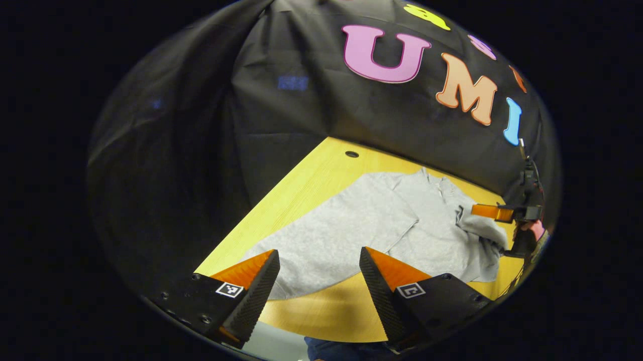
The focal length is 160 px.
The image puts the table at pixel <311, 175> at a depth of 17 inches.
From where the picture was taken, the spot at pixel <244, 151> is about 24 inches away.
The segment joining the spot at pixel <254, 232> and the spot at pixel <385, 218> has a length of 10 inches.
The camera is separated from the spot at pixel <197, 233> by 18 inches.
